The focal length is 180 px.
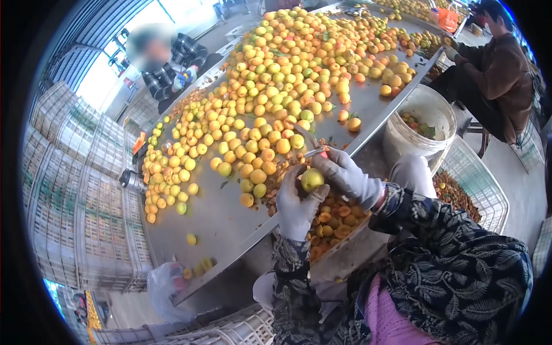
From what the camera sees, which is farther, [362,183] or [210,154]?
[210,154]

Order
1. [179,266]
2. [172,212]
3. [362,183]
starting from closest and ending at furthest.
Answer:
[362,183] < [179,266] < [172,212]

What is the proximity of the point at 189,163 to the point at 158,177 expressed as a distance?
0.18 metres

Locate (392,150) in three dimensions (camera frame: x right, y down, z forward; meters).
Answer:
(0.458, -0.106, 0.694)

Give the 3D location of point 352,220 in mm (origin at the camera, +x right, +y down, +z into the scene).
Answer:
(215, 161, 571)

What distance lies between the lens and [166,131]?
2.931 ft

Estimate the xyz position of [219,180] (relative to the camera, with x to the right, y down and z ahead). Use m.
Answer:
(-0.253, 0.024, 0.599)

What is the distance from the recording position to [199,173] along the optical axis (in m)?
0.65

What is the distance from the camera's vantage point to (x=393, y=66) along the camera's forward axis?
557 millimetres

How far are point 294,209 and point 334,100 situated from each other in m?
0.48

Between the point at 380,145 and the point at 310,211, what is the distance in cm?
80.7

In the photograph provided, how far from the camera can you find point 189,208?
23.31 inches

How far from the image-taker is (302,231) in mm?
288

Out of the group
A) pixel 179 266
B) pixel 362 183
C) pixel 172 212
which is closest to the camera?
pixel 362 183

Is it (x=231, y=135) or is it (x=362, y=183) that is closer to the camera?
(x=362, y=183)

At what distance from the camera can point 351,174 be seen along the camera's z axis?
285mm

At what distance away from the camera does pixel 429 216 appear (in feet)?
0.83

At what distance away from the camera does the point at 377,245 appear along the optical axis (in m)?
0.72

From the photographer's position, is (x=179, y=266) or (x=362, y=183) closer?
(x=362, y=183)

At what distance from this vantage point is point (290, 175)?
31.7 centimetres

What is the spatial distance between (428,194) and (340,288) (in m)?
0.34

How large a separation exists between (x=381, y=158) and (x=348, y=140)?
1.614ft

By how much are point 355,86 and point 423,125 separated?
43.4cm
